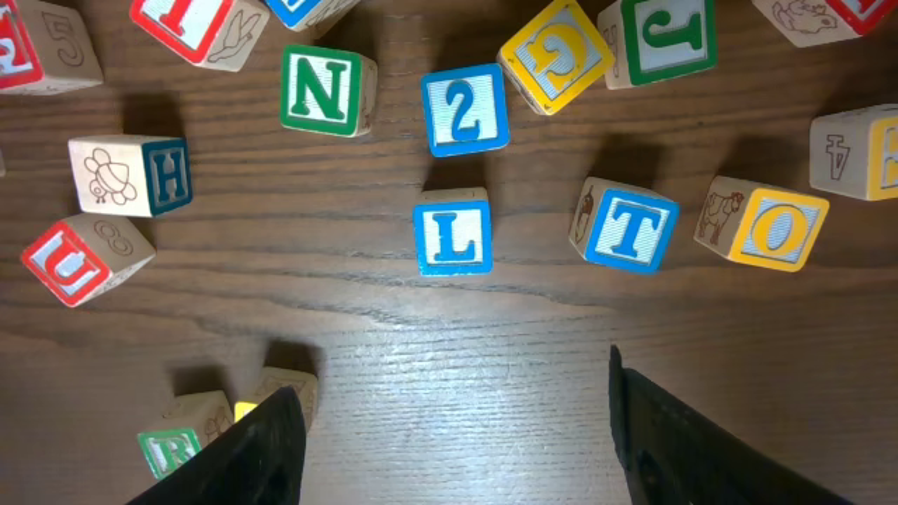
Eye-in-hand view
Am I closer to the yellow block seen at [780, 211] or to the blue-lettered cube seen at [466, 111]?
A: the blue-lettered cube
B: the yellow block
A
Is the fingertip distance to the blue block seen at [634, 225] shorter than 0.08m?
A: No
B: Yes
A
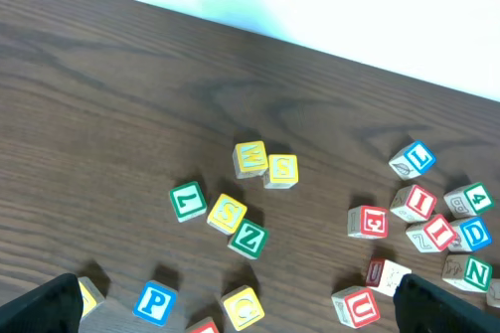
Is the fingertip distance to the yellow block seen at [244, 308] shorter than 0.5m?
A: Yes
B: No
A
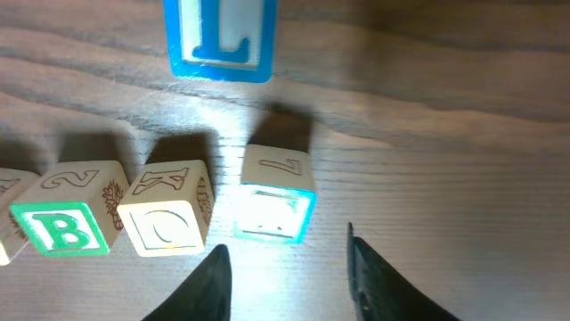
Is the fingertip distance to the block seen at [64, 210] shorter than 0.07m?
A: Yes
B: No
B
